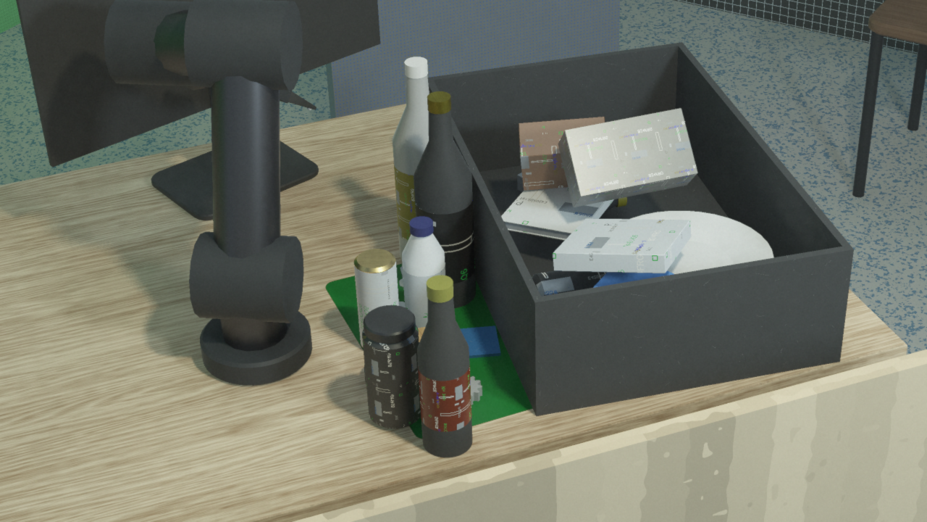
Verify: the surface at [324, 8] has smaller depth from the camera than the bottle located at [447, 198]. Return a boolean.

false

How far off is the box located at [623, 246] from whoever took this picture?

1.95 metres

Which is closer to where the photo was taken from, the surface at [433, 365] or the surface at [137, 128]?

the surface at [433, 365]

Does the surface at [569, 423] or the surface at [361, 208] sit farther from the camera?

the surface at [361, 208]

